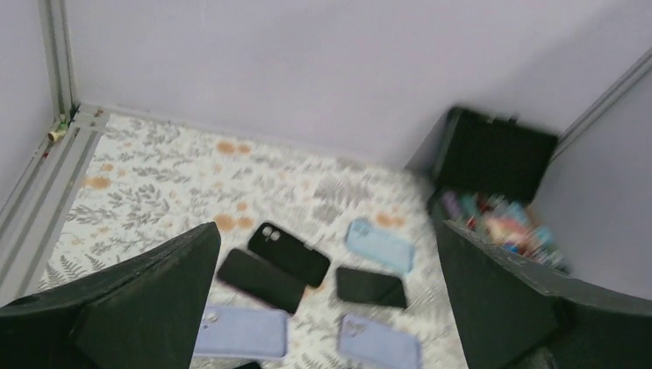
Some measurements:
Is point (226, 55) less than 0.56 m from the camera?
No.

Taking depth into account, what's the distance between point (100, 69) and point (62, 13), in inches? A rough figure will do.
5 in.

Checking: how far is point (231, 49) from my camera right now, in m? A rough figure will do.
0.73 m.

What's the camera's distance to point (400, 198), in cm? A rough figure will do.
94 cm.

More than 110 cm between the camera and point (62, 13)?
No.

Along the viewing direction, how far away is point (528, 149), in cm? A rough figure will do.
97 cm.

